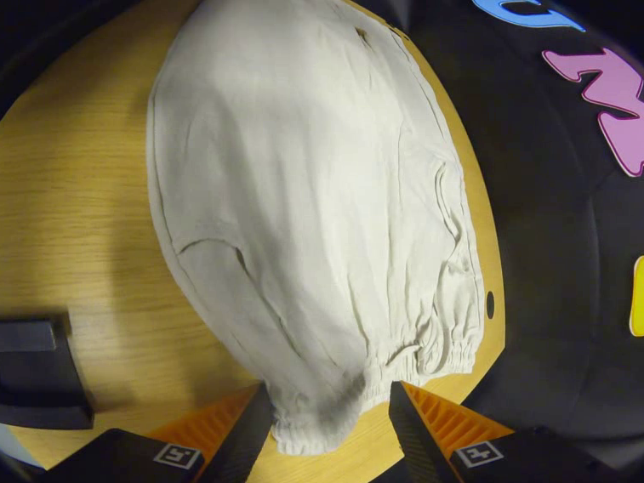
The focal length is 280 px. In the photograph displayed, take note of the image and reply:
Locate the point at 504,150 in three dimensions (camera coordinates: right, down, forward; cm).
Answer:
(40.4, -24.6, 48.1)

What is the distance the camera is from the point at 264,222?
0.143 m

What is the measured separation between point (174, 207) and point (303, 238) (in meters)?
0.073

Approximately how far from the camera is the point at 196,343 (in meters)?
0.114

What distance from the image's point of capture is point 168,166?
0.120 meters

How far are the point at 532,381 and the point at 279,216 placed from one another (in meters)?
0.610

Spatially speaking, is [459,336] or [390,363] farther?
[459,336]

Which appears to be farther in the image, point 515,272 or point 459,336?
point 515,272

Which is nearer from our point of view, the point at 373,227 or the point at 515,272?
the point at 373,227

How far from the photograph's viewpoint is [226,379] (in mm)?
118

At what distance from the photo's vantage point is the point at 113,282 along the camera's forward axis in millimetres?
95

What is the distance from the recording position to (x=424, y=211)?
26.9 centimetres

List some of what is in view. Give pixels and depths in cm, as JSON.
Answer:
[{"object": "elastic waistband", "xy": [419, 352], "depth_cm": 20.8}, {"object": "trousers", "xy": [301, 196], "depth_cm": 15.9}]

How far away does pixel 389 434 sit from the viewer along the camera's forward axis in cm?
19.4

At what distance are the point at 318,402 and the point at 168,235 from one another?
13.5cm

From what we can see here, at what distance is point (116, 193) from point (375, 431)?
278mm

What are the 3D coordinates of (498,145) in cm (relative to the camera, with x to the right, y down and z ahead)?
(39.6, -25.9, 48.9)

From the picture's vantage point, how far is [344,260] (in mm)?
175
